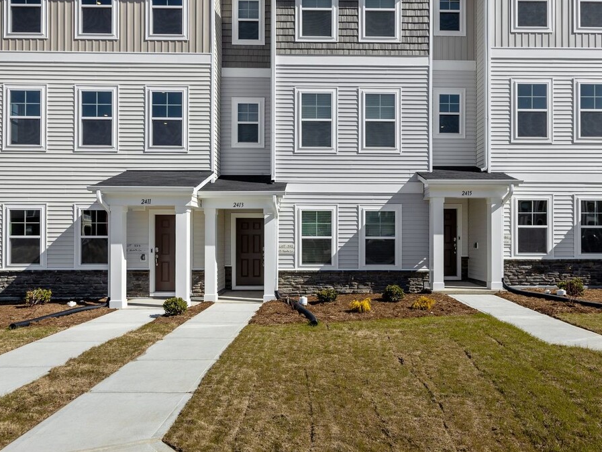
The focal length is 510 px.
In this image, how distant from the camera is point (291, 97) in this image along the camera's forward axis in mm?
14355

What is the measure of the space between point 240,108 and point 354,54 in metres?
3.66

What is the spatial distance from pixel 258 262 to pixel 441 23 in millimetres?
9133

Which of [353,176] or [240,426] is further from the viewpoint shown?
[353,176]

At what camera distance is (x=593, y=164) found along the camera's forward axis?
47.2 ft

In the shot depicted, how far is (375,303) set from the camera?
12603mm

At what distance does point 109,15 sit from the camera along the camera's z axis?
14.1 metres

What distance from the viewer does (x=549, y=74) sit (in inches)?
564

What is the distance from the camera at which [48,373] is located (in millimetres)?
7136

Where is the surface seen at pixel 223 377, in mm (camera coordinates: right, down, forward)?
(-1010, 1983, 6824)

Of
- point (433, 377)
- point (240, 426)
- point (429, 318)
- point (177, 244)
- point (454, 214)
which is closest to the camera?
point (240, 426)

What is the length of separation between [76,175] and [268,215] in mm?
5543

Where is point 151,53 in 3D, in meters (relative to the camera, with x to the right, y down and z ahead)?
(-4.15, -4.79, 14.11)

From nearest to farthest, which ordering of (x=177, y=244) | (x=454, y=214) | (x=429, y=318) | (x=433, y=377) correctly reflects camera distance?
(x=433, y=377)
(x=429, y=318)
(x=177, y=244)
(x=454, y=214)

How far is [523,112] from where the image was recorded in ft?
47.2

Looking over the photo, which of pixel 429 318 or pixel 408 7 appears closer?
pixel 429 318

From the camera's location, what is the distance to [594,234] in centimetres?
1444

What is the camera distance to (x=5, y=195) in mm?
14273

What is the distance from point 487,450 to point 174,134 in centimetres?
1190

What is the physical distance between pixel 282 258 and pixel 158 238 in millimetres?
3604

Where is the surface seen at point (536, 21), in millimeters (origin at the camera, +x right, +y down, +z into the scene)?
(6832, -5934, 14274)

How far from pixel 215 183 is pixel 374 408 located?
9370 millimetres

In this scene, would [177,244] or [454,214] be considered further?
[454,214]
